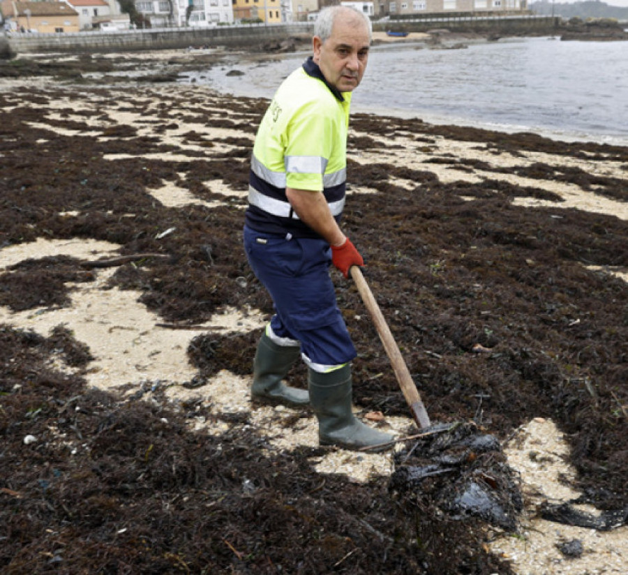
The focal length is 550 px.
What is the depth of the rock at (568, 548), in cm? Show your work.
Edge pixels: (556, 546), (583, 546)
Actual span ≈ 11.7 cm
Span in the image = 583 − 556 = 27 px
Depth = focal length × actual span ÷ span in the image = 550 × 11.7 ÷ 27 = 238.3 cm
